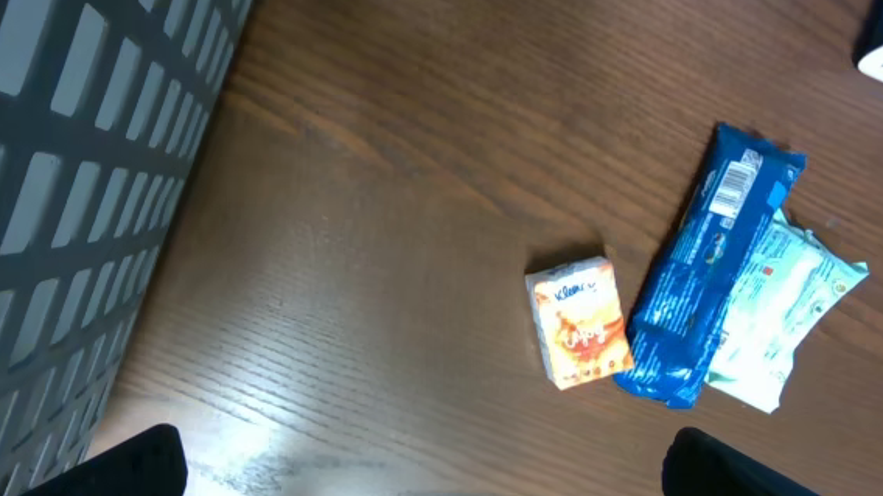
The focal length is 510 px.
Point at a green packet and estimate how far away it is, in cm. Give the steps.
Pixel: (793, 282)
Edges: (729, 393), (820, 245)
Size in pixels = √((820 - 729)² + (393 - 245)²) = 174 px
Actual size ≈ 11.5 cm
Distance = focal length · actual size / size in pixels = 510 · 11.5 / 174 = 33.7 cm
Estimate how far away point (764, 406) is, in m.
0.344
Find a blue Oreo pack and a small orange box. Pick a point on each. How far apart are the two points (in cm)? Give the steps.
Blue Oreo pack: pixel (678, 313), depth ≈ 32.9 cm
Small orange box: pixel (571, 289), depth ≈ 31.2 cm
Gap across the image ≈ 7.7 cm
Depth gap = 32.9 - 31.2 = 1.7 cm
Distance = √(gap across the image² + depth gap²) = √(7.7² + 1.7²) = 7.9 cm
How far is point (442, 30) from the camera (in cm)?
31.3
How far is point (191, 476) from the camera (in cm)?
32.2
